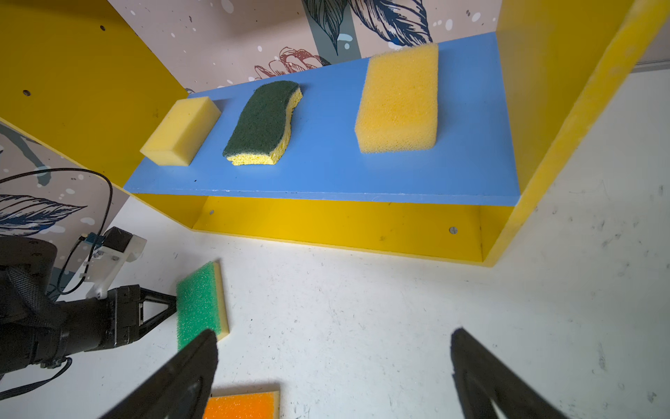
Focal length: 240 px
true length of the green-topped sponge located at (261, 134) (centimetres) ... 11.2
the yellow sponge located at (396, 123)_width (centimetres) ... 6.8
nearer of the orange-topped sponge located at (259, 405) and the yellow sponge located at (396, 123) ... yellow sponge
